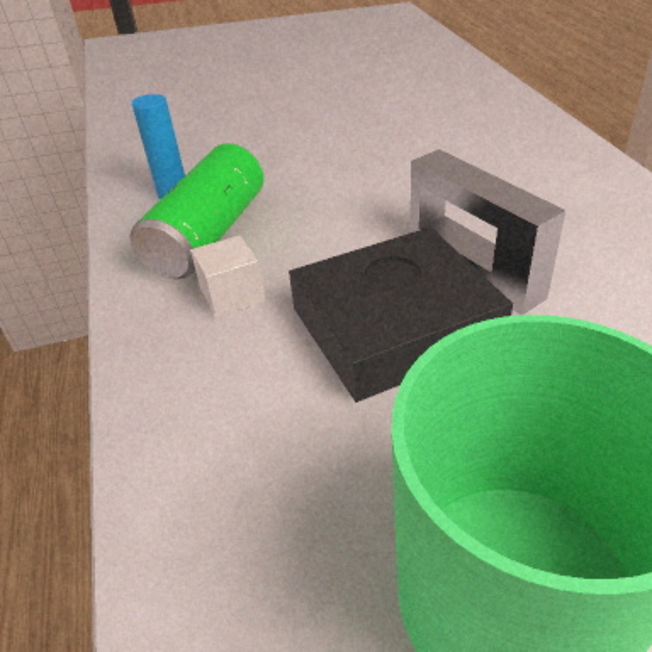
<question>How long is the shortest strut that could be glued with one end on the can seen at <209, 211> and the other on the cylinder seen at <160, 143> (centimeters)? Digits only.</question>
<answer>2.2</answer>
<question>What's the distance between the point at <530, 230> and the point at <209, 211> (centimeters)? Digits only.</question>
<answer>24.2</answer>
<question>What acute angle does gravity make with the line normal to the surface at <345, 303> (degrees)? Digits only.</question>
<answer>0</answer>
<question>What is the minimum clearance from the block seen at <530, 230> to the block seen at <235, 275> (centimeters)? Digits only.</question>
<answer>13.0</answer>
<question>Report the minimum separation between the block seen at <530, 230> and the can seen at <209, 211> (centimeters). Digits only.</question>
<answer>14.1</answer>
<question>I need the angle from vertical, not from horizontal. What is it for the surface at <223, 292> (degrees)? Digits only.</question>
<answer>0</answer>
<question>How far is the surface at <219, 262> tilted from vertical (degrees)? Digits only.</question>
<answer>89</answer>
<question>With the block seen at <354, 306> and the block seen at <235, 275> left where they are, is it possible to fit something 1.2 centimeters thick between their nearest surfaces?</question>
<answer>Yes.</answer>
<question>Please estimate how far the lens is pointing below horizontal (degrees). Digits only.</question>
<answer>42</answer>
